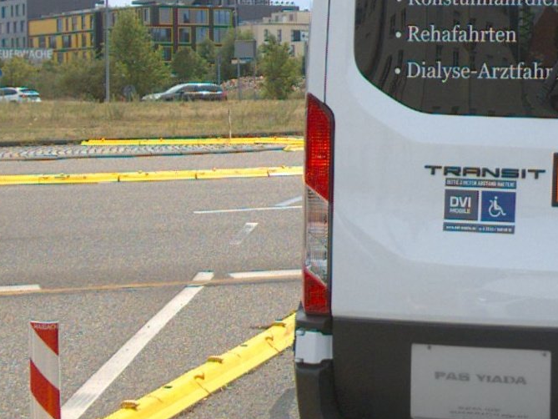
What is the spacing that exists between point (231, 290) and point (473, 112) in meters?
6.07

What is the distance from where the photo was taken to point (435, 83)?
3.98 m

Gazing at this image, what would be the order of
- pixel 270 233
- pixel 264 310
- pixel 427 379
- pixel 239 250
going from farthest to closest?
pixel 270 233 → pixel 239 250 → pixel 264 310 → pixel 427 379

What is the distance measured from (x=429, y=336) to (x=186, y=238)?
874cm

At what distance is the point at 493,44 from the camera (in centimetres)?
385

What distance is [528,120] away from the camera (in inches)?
150

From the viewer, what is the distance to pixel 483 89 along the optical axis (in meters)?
3.83

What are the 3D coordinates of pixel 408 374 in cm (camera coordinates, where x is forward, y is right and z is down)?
(396, 38, 46)

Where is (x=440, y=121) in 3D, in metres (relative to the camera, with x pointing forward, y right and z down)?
(3.90, 0.47, -0.24)

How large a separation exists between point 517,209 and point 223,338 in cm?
435

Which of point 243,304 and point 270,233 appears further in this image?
point 270,233

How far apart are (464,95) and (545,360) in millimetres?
761

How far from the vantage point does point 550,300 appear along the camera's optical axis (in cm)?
378

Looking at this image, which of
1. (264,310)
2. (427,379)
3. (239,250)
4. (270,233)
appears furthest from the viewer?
(270,233)

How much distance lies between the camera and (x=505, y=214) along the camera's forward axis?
3.85m

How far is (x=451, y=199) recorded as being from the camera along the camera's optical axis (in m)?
3.90

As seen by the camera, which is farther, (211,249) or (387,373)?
(211,249)

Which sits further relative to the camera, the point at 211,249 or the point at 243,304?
the point at 211,249

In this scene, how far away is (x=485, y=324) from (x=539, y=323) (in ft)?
0.50

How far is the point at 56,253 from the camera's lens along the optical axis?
1187cm

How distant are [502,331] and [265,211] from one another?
11.0m

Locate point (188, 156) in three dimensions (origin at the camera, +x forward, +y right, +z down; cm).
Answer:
(2303, -149, -85)

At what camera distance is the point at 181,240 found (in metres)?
12.5
